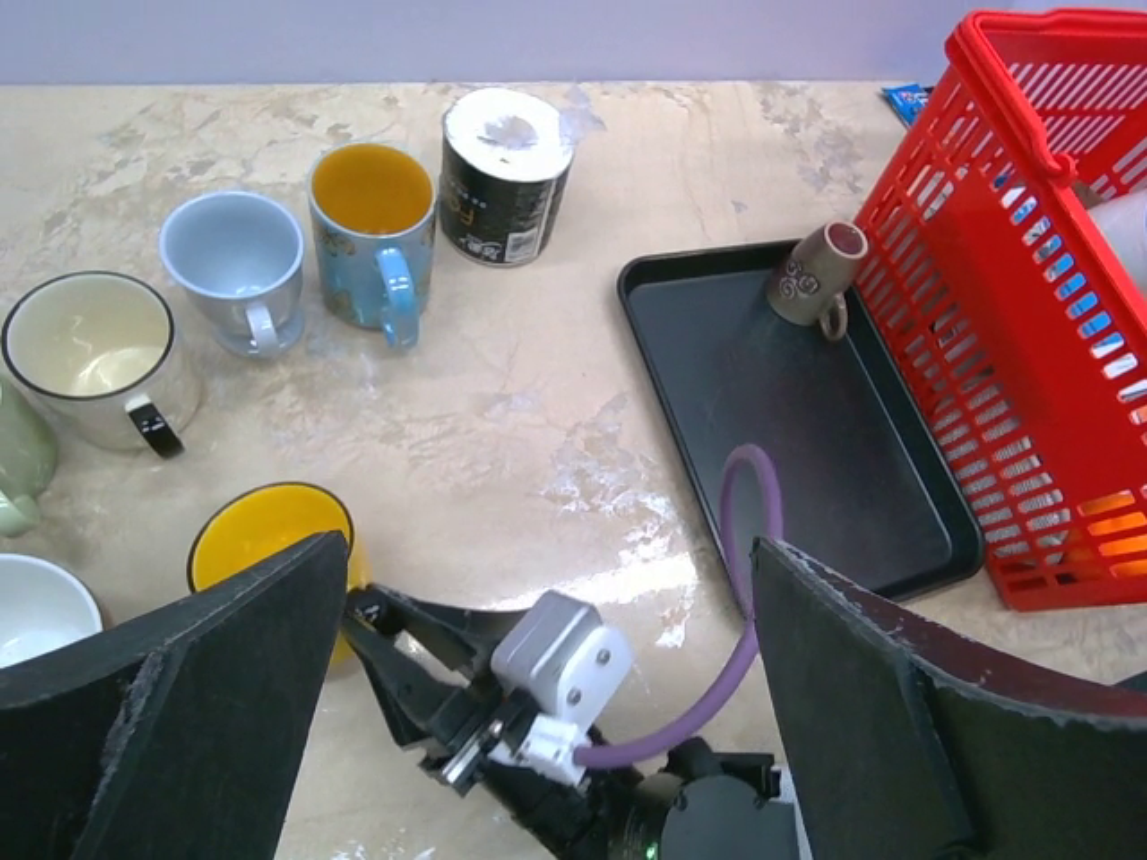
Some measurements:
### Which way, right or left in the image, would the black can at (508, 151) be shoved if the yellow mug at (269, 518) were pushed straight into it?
right

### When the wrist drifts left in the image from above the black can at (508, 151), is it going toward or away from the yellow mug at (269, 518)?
toward

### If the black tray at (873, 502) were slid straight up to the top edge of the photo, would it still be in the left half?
no

